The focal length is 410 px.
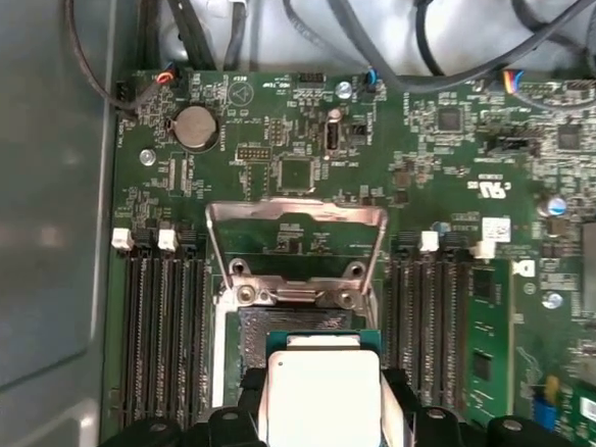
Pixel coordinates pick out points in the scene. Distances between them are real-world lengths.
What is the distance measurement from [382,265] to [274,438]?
0.287 ft

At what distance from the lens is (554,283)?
0.189 m

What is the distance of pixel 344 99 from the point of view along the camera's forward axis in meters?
0.198

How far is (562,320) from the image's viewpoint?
18.8 centimetres

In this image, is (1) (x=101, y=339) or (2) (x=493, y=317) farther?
(1) (x=101, y=339)

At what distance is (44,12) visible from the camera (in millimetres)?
147

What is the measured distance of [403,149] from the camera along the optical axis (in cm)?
19.5

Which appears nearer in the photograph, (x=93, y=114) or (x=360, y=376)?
(x=360, y=376)

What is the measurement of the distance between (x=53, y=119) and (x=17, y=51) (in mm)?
26

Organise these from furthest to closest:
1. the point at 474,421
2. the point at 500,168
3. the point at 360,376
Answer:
1. the point at 500,168
2. the point at 474,421
3. the point at 360,376

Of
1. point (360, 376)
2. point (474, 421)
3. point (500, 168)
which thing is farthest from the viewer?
point (500, 168)

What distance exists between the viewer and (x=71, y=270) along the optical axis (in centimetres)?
16.8

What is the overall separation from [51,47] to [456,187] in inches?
7.09

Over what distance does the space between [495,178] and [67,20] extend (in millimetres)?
197

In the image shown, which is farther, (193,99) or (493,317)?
(193,99)

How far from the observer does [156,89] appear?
0.181 m

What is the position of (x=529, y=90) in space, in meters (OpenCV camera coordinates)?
(0.113, -0.065, 0.197)

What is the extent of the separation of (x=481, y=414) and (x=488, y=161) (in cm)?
11.4

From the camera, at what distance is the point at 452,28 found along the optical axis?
8.33 inches

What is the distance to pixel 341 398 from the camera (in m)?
0.150

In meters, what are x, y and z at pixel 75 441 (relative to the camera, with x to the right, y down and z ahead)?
(-0.099, 0.096, 0.176)

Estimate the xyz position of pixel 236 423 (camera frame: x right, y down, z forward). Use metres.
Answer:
(-0.016, 0.053, 0.106)

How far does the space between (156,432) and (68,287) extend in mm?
90
